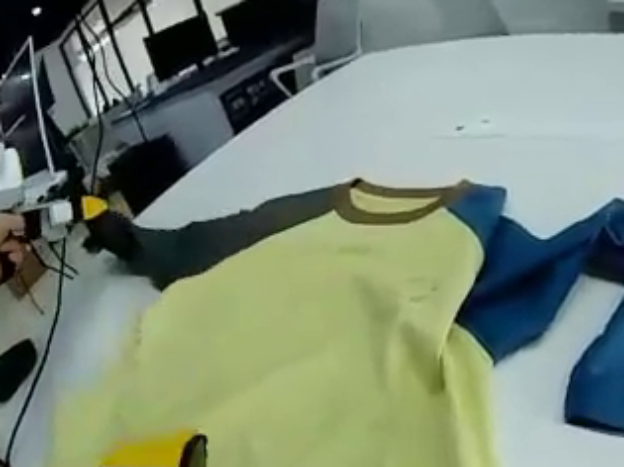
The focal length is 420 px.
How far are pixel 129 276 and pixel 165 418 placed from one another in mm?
267

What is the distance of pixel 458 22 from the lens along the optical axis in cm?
160.4

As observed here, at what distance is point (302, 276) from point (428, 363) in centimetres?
15.0

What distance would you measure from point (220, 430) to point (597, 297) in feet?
0.83

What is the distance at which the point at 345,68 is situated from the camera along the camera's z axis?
102.7 centimetres

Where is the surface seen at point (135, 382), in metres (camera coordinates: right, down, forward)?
(-0.155, 0.119, 0.314)

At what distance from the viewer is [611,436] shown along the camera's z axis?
143 millimetres

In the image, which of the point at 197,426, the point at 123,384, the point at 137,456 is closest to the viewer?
the point at 137,456

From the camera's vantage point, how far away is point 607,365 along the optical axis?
16.7 centimetres

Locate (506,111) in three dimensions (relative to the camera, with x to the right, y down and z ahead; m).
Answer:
(0.242, -0.162, 0.479)

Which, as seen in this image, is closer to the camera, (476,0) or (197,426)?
(197,426)

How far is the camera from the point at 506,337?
0.21 meters

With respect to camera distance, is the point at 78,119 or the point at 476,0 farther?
the point at 78,119

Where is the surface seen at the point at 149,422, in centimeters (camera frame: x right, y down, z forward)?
(-12.8, 13.3, 27.1)

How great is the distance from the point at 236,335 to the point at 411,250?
0.15m

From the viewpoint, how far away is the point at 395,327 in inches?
9.33

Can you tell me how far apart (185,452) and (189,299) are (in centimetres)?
29.4

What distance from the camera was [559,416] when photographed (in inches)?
6.54

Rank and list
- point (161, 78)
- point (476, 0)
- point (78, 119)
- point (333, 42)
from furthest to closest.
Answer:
point (78, 119), point (161, 78), point (333, 42), point (476, 0)

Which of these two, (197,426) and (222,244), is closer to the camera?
(197,426)

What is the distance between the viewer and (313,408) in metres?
0.23

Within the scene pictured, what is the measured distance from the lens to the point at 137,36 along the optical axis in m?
4.56

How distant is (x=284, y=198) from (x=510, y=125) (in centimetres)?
27.7
